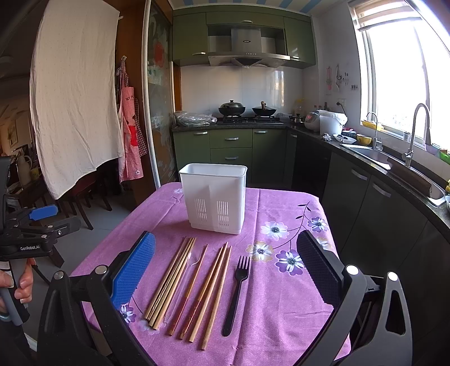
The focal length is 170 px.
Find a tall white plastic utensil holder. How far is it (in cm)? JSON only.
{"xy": [213, 188], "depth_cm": 36.5}
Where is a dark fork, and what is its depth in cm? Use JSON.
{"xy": [241, 275], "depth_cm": 30.6}
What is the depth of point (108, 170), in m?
1.934
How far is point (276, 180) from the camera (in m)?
2.080
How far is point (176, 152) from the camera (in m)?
1.921
